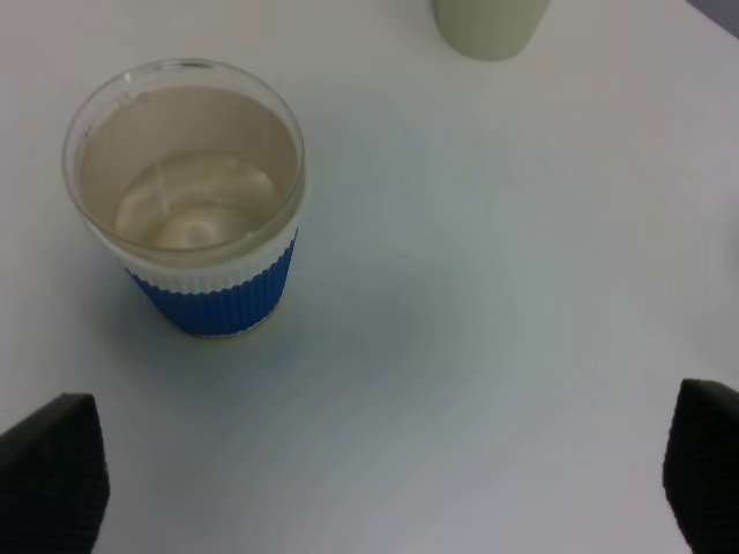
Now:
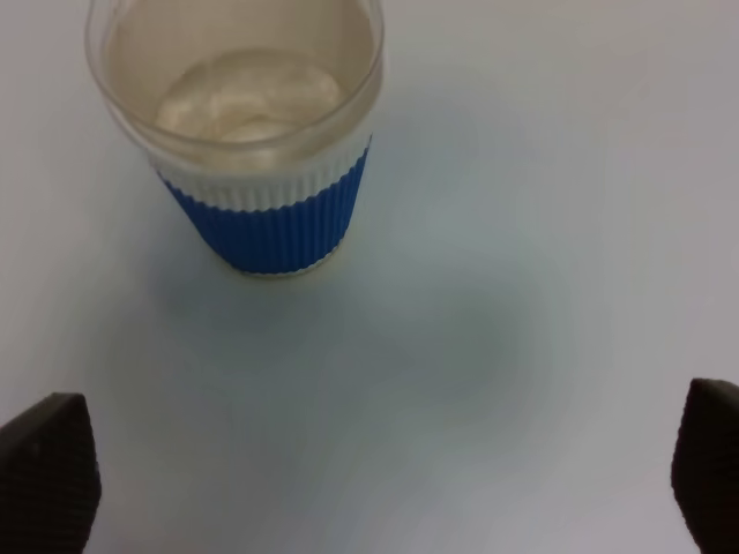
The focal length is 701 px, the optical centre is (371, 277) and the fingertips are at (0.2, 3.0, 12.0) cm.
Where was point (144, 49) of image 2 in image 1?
[109, 158]
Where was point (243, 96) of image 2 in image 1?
[190, 187]
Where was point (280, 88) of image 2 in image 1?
[221, 180]
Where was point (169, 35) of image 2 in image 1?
[130, 144]
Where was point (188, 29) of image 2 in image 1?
[147, 138]
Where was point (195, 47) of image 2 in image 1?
[148, 153]
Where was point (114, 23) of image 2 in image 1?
[85, 143]
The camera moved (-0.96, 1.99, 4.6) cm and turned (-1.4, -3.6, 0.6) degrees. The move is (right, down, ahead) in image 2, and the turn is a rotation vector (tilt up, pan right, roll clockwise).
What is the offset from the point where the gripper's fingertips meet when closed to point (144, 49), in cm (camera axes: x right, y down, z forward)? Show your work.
In image 1: (109, 158)
Lens distortion: small
Without the rotation = (109, 158) rotated by (1.4, 3.6, -0.6) degrees = (156, 145)
Disparity in y = 145 - 49 = 96 px
Pixels from centre = 145 - 277 = -132 px
Depth = (focal length * move down - pixels from centre * move ahead) / disparity = (701 * 1.99 - (-132) * 4.6) / 96 = (1394.99 - (-607.2)) / 96 = 2002.19 / 96 = 20.9 cm
Right of the camera = (x - centre x) * depth / focal length = (144 - 371) * 20.9 / 701 = -6.8 cm
Down from the camera = (y - centre y) * depth / focal length = (49 - 277) * 20.9 / 701 = -6.8 cm
Offset = (right, down, depth) - fingertips = (-6.8, -6.8, 20.9) - (0.2, 3.0, 12.0) = (-7.0, -9.8, 8.9) cm
Between the fingers? no
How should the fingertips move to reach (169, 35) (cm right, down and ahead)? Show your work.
In image 1: (130, 144)
Lens distortion: small
Without the rotation = (130, 144) rotated by (1.4, 3.6, -0.6) degrees = (176, 131)
Disparity in y = 131 - 35 = 96 px
Pixels from centre = 131 - 277 = -146 px
Depth = (focal length * move down - pixels from centre * move ahead) / disparity = (701 * 1.99 - (-146) * 4.6) / 96 = (1394.99 - (-671.6)) / 96 = 2066.59 / 96 = 21.5 cm
Right of the camera ~ -6.1 cm
Down from the camera ~ -7.3 cm
Offset = (right, down, depth) - fingertips = (-6.1, -7.3, 21.5) - (0.2, 3.0, 12.0) = (-6.3, -10.3, 9.5) cm
Between the fingers? no
